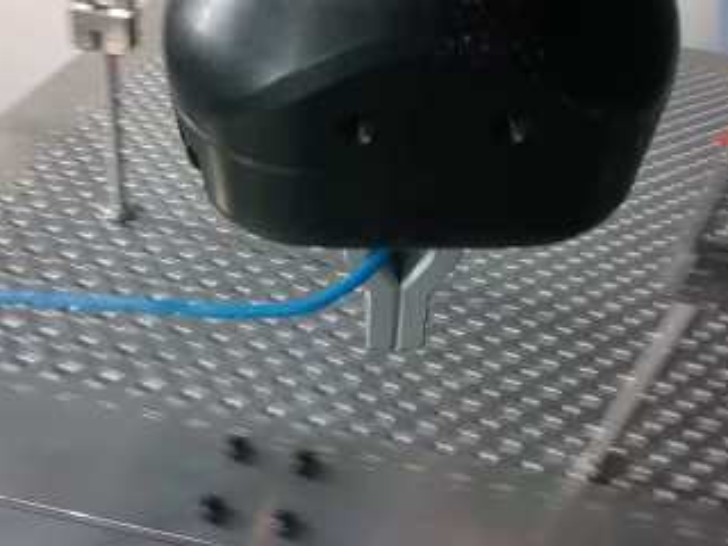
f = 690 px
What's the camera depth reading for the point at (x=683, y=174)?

56.7 centimeters

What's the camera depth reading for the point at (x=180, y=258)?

40.0 centimeters

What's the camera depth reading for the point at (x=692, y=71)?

76.7 centimeters

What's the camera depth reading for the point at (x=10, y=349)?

32.7 centimeters

